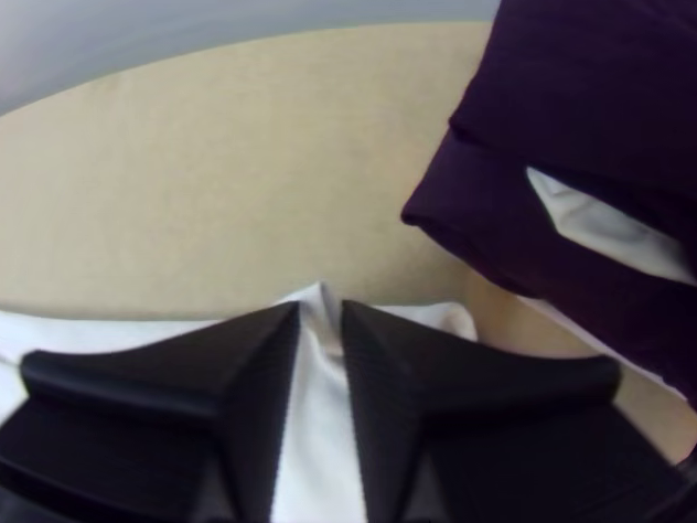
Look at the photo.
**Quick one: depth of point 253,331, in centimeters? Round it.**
Along the camera's viewing axis, point 253,331 is 7 cm out.

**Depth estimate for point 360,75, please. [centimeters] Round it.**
In this image, the depth of point 360,75 is roughly 21 cm.

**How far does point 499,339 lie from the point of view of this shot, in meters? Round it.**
The distance between the lens and point 499,339 is 0.17 m.

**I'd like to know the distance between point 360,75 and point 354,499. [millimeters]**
Measured point to point, point 360,75 and point 354,499 are 239 mm apart.

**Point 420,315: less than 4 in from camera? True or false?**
False

